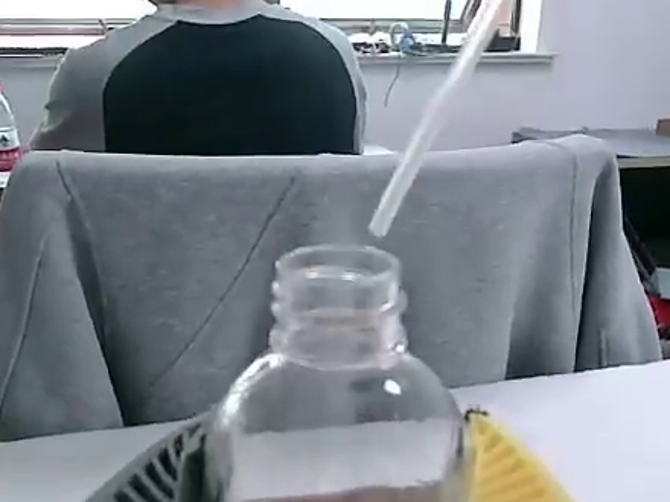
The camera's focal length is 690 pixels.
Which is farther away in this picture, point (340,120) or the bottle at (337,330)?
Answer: point (340,120)
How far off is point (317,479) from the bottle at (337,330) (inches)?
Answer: 0.9 in
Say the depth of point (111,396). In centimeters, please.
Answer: 50.8 cm
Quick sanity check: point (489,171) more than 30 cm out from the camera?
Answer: yes
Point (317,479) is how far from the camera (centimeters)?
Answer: 10.2 cm
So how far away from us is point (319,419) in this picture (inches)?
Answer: 4.1 in
